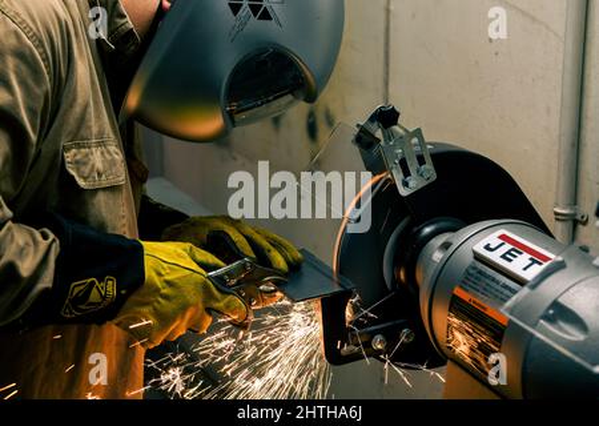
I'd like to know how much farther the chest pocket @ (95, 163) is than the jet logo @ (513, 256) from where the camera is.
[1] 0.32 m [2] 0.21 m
[2]

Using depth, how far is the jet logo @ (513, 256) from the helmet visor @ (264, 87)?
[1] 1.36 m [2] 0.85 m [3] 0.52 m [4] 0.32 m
[3]

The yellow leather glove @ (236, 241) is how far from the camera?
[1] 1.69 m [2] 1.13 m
[1]

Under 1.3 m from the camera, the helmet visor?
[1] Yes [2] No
[2]

